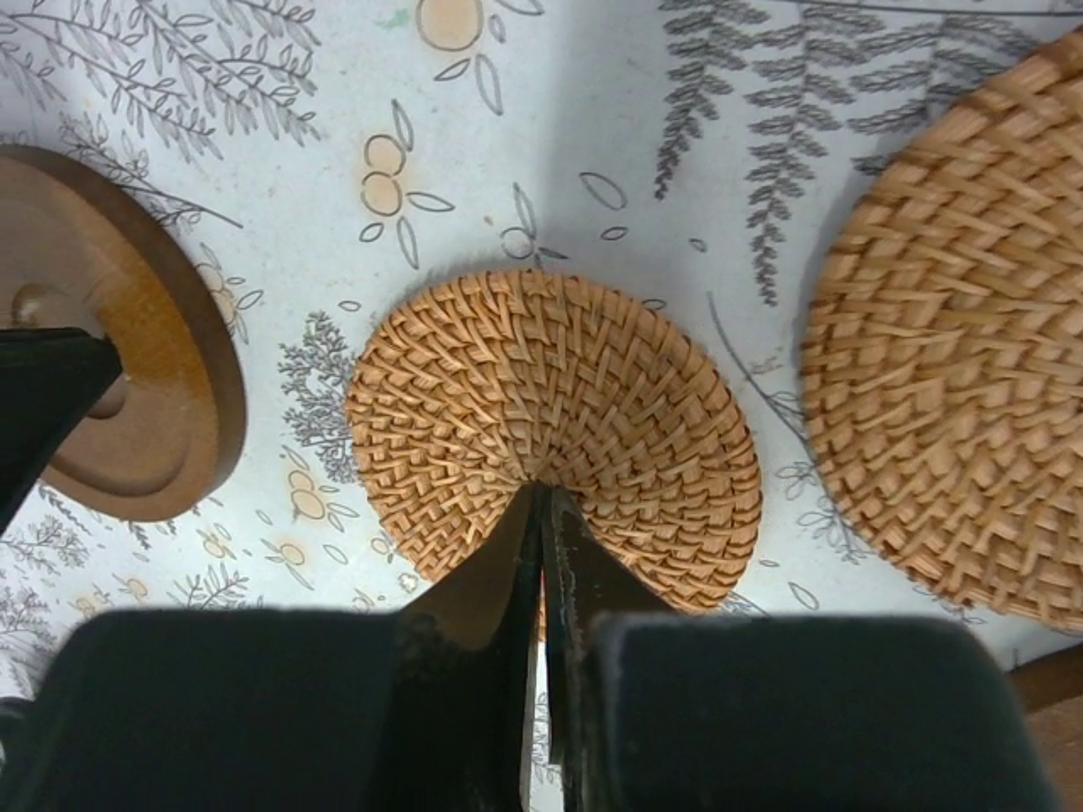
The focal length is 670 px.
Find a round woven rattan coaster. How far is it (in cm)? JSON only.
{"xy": [501, 381], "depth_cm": 14.2}
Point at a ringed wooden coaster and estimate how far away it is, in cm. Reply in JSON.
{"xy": [88, 261], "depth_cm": 16.2}
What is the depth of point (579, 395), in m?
0.137
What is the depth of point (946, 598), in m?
0.131
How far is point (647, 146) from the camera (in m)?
0.116
